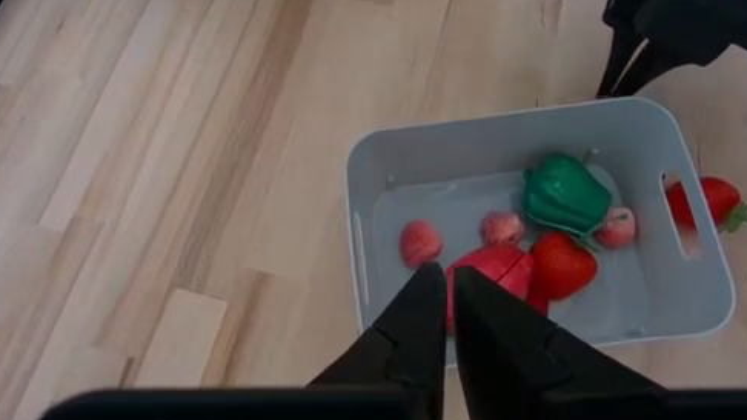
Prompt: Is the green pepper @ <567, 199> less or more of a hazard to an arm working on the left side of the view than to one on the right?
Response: less

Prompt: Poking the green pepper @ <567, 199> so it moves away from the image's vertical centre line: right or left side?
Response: left

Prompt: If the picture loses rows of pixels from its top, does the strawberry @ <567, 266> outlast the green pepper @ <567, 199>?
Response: yes

